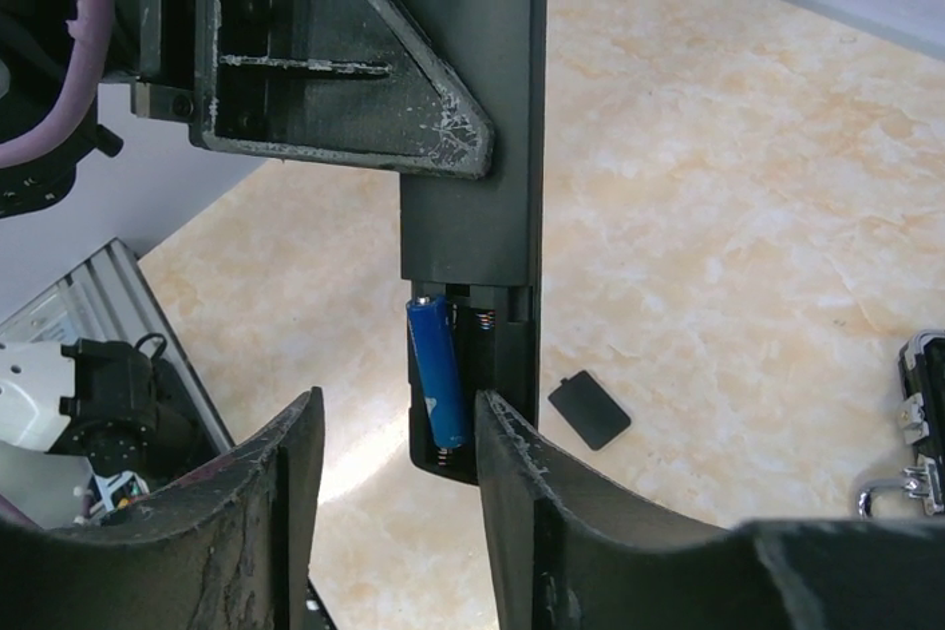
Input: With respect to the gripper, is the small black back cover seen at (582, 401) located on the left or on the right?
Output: right
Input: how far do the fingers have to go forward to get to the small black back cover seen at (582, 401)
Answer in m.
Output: About 0.165 m along the axis.
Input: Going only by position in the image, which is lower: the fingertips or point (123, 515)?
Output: Point (123, 515) is lower in the image.
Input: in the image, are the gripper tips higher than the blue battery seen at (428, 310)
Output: No.
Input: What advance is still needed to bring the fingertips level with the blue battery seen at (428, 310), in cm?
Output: I'd say 1.5 cm.
